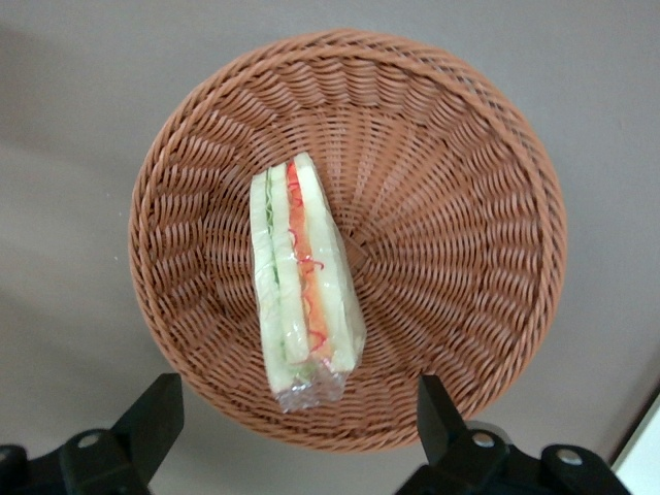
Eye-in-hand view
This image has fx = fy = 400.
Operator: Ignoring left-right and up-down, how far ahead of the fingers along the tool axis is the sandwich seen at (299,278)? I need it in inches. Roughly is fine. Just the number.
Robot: 3
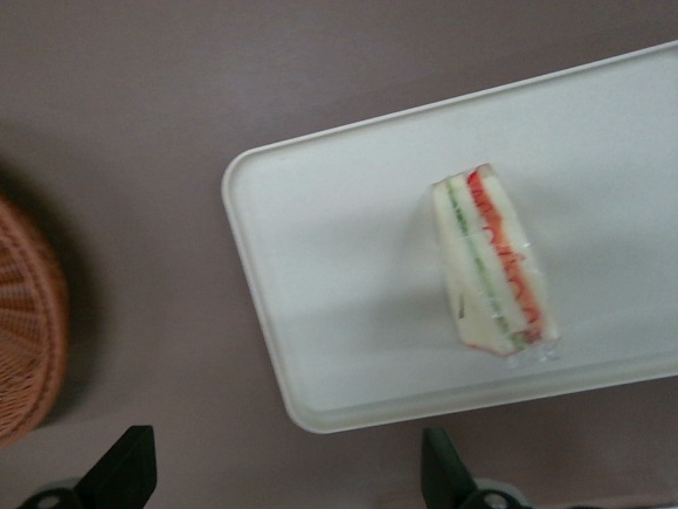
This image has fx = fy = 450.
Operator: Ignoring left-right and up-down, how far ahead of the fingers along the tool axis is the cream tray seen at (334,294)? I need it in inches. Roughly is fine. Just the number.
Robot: 9
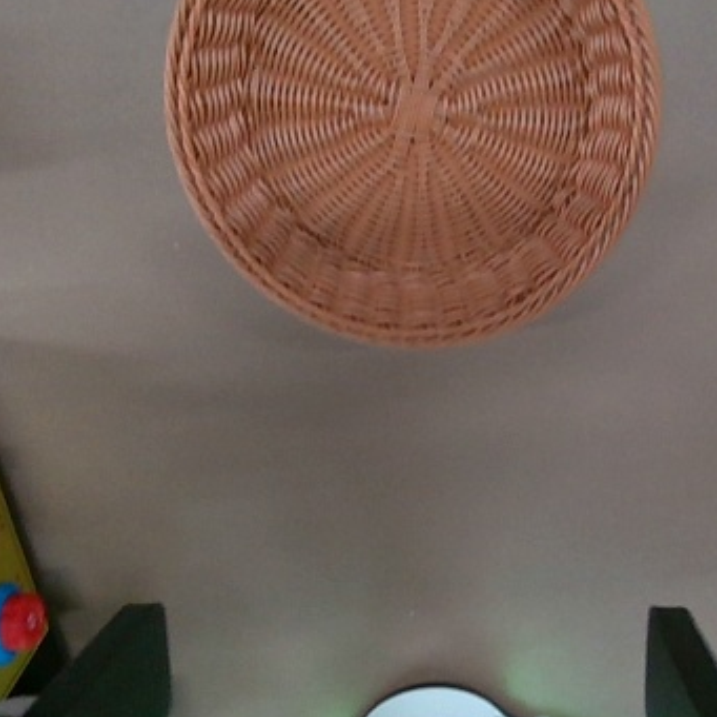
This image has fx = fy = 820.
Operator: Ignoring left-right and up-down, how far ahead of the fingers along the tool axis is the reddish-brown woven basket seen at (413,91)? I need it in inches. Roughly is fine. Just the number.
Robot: 15
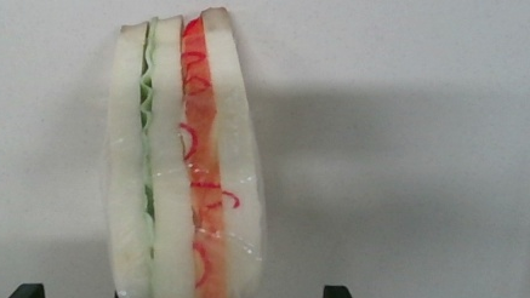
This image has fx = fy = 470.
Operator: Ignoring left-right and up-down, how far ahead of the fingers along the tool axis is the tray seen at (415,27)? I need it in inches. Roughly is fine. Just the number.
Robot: 2
